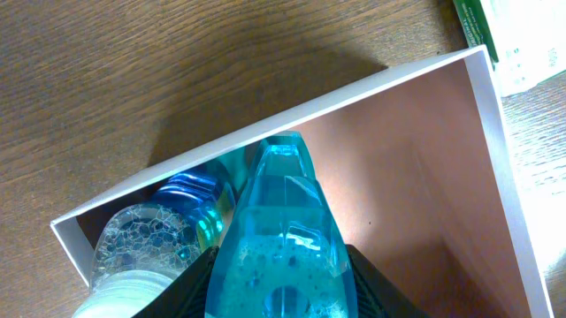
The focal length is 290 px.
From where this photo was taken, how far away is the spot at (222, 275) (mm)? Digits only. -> 70
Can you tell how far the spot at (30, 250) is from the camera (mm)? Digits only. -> 223
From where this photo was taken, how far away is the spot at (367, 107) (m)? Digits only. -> 0.203
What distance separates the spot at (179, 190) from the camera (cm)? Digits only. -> 14.3
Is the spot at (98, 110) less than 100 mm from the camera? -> nope
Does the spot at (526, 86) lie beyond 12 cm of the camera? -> yep
